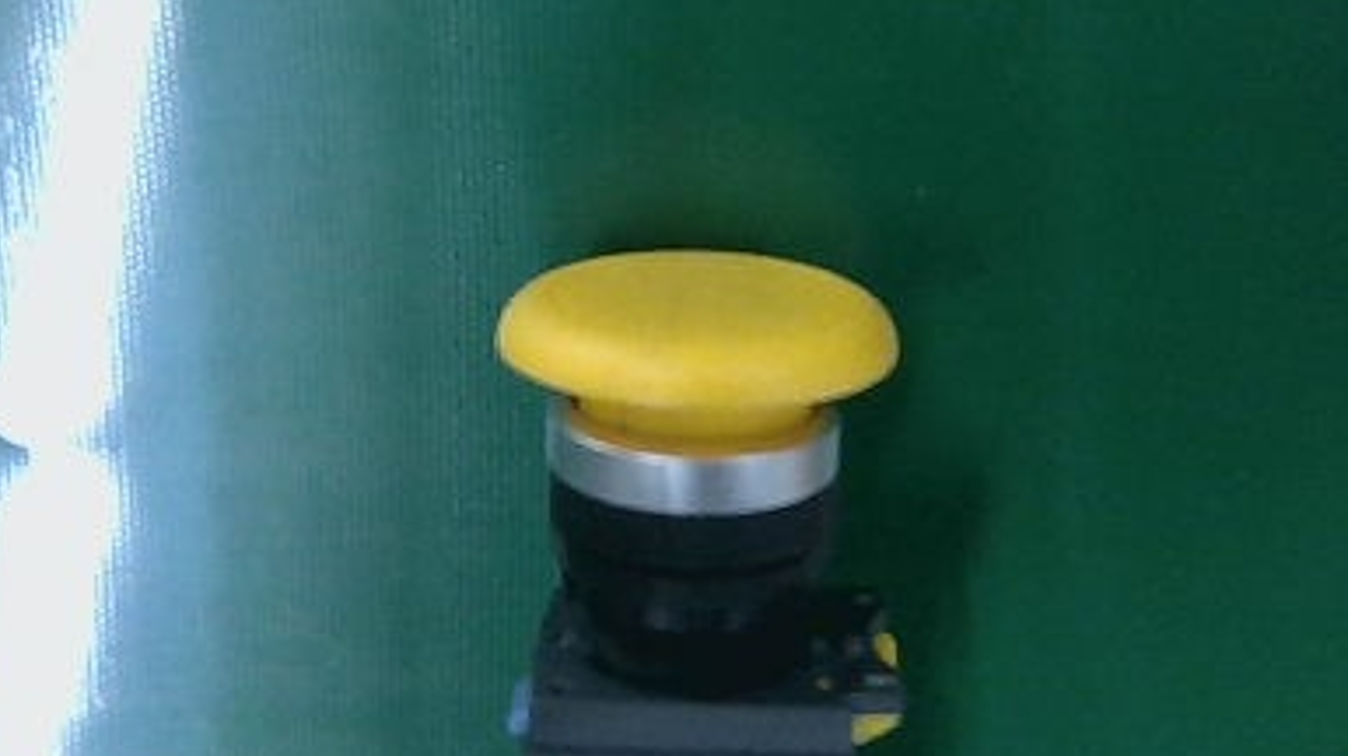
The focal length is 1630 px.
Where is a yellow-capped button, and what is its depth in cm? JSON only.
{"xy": [709, 355], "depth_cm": 15.3}
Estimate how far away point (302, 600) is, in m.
0.182
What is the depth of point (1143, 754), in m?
0.182
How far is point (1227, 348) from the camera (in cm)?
17.5
